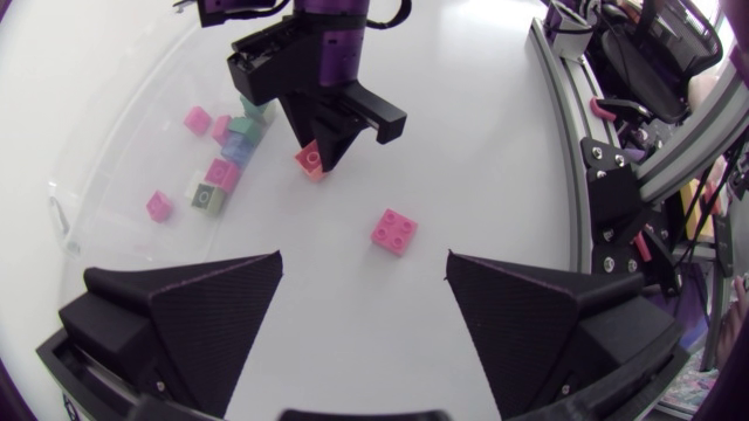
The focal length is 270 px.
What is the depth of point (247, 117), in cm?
29.1
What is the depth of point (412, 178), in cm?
26.9
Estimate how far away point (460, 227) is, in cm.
24.1
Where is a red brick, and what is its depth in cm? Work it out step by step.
Location: (310, 160)
Edge pixels: (304, 146), (314, 180)
Size in the image = sqrt((314 - 304)^2 + (180 - 146)^2) = 35 px
True size: about 3.8 cm
Distance from the camera = focal length * true size / size in the image = 270 * 3.8 / 35 = 29.3 cm
